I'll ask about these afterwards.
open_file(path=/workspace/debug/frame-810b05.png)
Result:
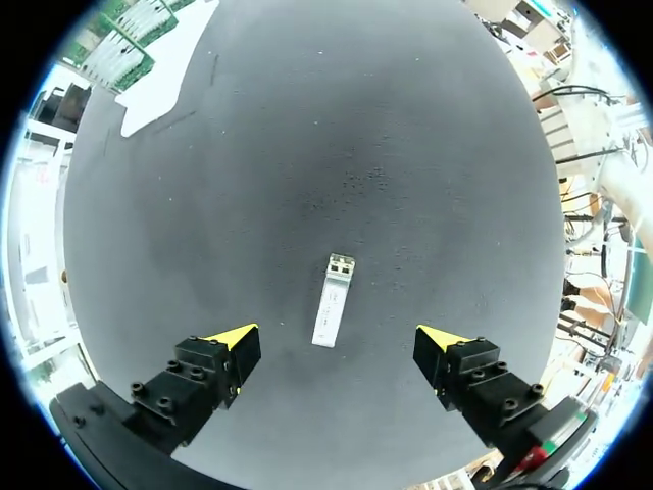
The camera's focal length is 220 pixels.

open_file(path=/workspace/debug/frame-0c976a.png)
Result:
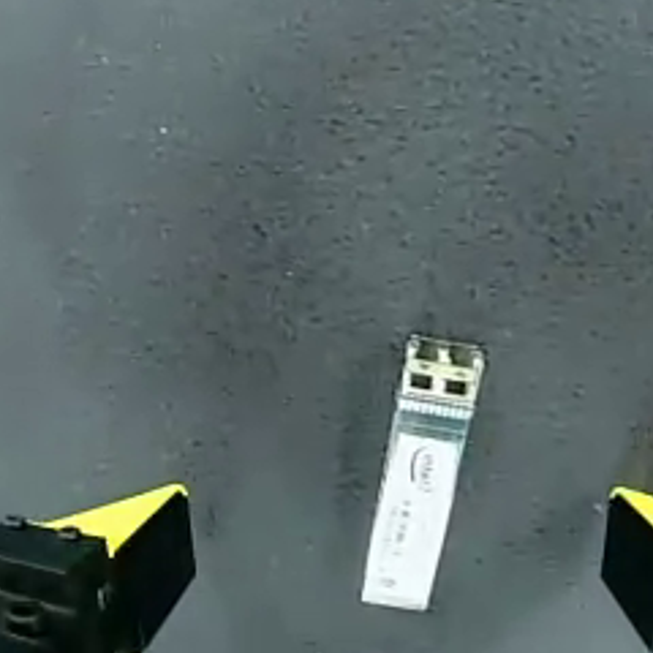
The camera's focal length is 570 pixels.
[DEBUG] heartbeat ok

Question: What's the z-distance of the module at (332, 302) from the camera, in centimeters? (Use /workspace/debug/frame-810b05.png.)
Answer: Approx. 11.6 cm.

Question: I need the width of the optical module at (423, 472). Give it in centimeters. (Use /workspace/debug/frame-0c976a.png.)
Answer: Approx. 1.4 cm.

